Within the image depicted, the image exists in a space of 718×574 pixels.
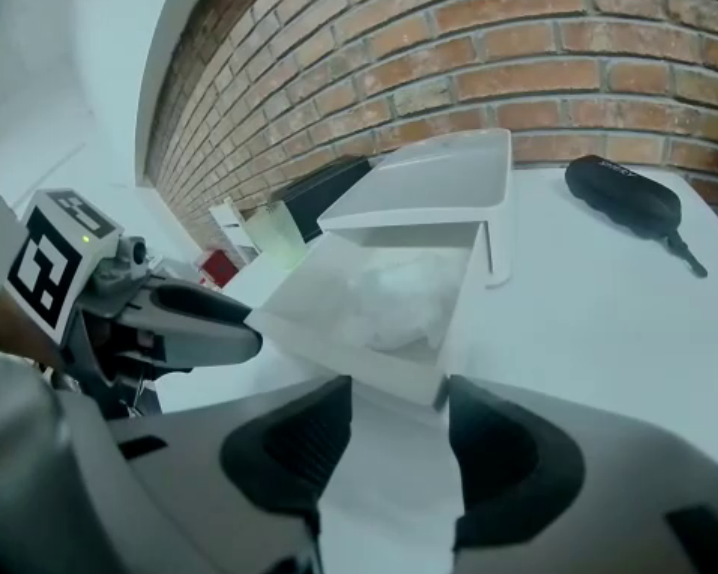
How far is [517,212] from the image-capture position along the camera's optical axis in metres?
0.235

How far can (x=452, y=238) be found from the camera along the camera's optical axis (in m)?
0.222

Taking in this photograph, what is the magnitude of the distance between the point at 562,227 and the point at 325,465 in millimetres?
297

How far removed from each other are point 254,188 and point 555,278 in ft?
3.102

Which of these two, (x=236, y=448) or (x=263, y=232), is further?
(x=263, y=232)

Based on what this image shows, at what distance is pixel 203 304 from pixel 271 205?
23.5 centimetres

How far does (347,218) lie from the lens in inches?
8.51

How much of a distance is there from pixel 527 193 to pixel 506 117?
0.139m

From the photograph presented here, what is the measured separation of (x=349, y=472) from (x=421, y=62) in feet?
1.725

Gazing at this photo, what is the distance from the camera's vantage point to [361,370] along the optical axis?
4.22 inches

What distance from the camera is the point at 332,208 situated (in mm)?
265

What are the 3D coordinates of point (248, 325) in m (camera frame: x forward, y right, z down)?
(0.178, -0.089, 0.031)

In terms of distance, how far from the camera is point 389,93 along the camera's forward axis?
0.332 meters

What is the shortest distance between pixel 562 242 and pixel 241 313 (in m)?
0.329

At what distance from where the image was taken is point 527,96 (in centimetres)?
21.4

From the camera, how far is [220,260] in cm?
175.0

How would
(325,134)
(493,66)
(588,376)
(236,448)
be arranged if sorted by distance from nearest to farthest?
(236,448) < (588,376) < (493,66) < (325,134)

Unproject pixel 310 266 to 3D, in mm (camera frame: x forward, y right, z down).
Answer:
(196, -42, -17)

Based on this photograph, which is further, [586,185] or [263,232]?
[263,232]

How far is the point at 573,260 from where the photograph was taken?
157mm

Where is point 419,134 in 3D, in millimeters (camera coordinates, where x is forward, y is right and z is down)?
(364, 107, -290)

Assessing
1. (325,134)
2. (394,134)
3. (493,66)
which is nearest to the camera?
(493,66)

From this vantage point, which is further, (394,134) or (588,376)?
(394,134)
